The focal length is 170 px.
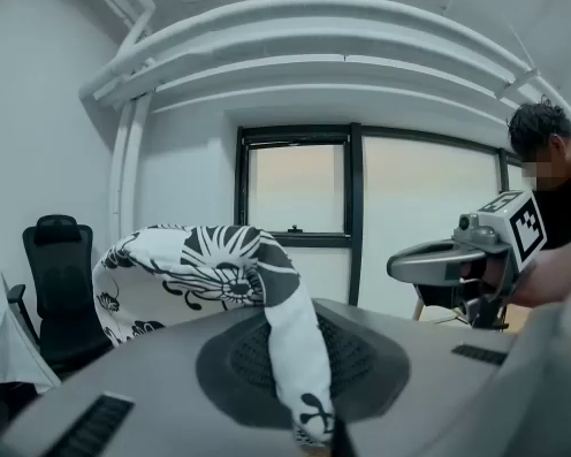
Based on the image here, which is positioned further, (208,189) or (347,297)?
(347,297)

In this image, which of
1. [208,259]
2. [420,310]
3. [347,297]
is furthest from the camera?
[347,297]

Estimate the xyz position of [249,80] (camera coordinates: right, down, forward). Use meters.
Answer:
(-0.270, -1.042, 0.964)

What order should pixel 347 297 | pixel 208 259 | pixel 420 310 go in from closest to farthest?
pixel 208 259
pixel 420 310
pixel 347 297

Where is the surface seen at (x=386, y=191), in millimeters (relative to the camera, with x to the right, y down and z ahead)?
(772, -272, 1191)

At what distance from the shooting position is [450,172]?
3.565 feet

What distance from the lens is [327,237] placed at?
1.28 metres

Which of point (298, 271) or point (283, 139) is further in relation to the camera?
point (298, 271)

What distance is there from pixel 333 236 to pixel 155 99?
1.87 metres

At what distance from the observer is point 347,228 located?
4.178ft

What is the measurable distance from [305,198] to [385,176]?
0.65 m

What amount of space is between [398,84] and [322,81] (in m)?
0.55

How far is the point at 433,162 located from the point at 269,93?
55.22 inches

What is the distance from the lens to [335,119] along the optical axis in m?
1.10

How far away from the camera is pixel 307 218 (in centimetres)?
135.5

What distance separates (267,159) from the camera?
1.35m

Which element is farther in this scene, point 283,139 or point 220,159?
point 283,139

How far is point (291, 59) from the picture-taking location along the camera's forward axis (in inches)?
31.11

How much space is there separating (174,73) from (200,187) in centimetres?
78.7

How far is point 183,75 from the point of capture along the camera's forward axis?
77.9cm

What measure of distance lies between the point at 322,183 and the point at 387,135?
0.67m

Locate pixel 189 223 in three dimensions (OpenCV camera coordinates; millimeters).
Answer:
(-671, -23, 1136)

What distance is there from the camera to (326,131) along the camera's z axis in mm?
1186
